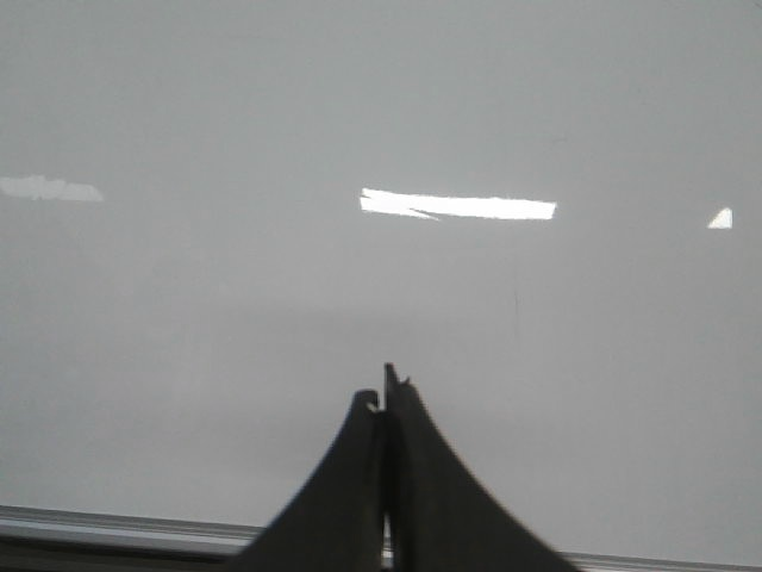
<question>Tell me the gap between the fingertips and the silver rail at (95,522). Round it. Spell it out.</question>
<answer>thirty-four centimetres</answer>
